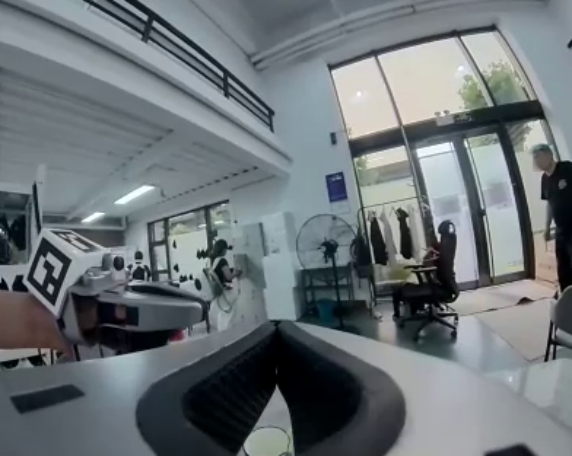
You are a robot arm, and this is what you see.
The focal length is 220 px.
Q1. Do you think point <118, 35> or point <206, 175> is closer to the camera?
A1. point <118, 35>

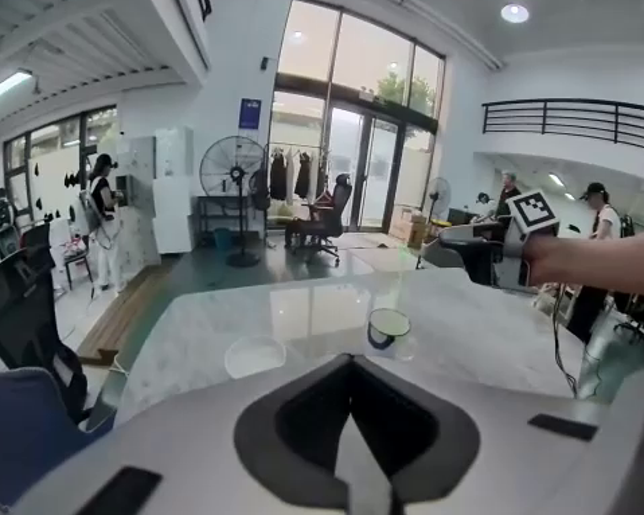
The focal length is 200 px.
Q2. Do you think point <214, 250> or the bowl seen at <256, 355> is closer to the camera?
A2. the bowl seen at <256, 355>

